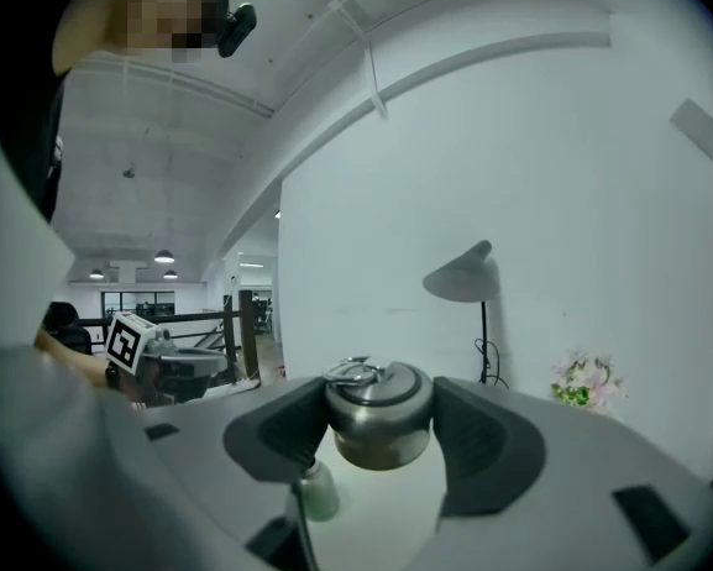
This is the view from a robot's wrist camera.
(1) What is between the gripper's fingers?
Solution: A round silver metal object with a ring on top
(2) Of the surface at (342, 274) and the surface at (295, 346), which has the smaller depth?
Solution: surface at (342, 274)
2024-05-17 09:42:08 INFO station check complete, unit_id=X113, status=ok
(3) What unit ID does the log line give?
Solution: X113
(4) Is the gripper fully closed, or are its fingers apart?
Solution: The gripper is partly open, with its fingers apart around an object.
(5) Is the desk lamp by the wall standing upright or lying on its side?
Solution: The desk lamp is standing upright.
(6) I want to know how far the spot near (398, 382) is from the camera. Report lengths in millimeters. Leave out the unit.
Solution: 82
